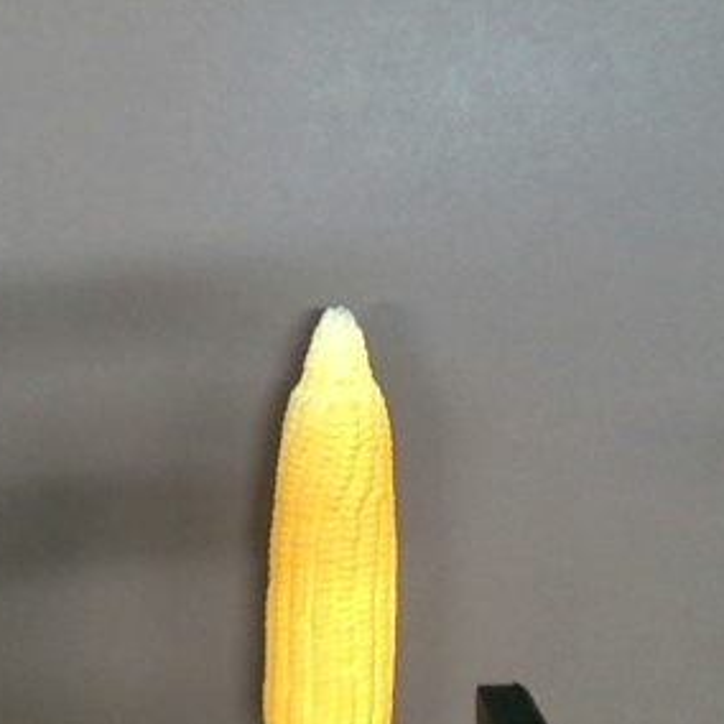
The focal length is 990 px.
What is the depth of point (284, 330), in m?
0.393
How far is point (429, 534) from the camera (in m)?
0.406
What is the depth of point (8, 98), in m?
0.381
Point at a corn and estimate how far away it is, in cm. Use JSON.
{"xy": [330, 605], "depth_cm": 37.5}
